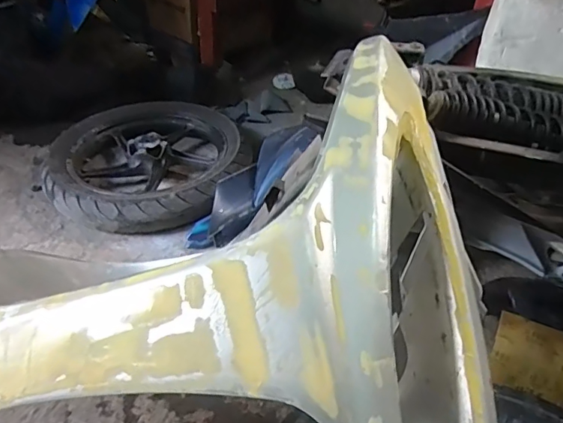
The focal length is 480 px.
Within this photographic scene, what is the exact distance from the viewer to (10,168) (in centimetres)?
122.9

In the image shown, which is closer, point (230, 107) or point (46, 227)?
point (46, 227)

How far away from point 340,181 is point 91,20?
1.772 meters

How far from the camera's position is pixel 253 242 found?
1.079 ft

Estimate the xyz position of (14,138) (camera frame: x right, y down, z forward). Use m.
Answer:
(-0.731, -0.200, 1.307)

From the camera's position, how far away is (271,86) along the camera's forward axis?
1.626m

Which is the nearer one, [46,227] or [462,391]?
[462,391]

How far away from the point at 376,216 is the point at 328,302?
7.1 cm

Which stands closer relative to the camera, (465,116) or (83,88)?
(465,116)

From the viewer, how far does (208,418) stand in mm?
711

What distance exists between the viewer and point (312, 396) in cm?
29.8

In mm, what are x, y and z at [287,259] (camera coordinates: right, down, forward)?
(4, 33, 320)

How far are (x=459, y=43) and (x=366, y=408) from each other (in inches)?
38.24

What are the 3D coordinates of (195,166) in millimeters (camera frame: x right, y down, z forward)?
(-223, -117, 1231)

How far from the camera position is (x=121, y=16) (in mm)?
1763

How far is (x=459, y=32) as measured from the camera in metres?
1.050

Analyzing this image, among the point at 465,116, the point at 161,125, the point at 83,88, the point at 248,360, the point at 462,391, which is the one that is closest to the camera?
the point at 248,360

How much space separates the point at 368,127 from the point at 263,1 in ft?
4.897

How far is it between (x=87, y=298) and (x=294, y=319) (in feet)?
0.524

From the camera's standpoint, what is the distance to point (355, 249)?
0.327 metres

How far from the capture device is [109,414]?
2.325 feet

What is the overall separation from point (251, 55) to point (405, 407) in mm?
1516

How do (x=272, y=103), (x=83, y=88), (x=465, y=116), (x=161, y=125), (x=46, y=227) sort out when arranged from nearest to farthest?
(x=465, y=116) < (x=46, y=227) < (x=161, y=125) < (x=272, y=103) < (x=83, y=88)
